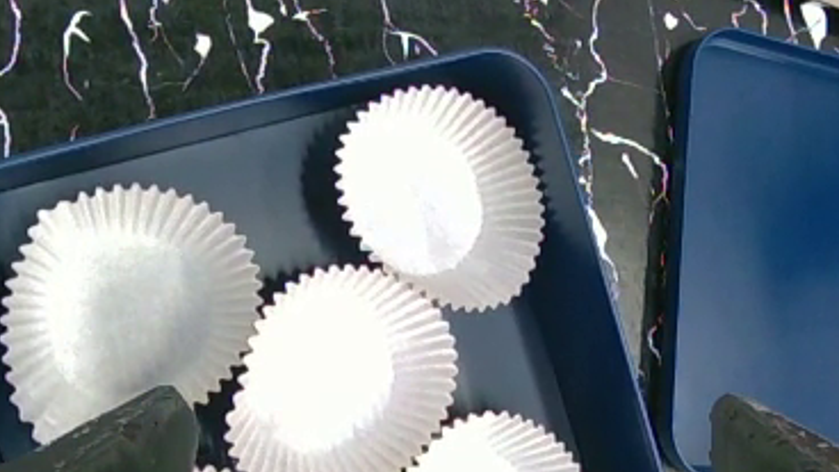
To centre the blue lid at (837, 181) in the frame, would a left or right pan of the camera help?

right

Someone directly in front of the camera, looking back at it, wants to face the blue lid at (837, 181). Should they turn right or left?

left

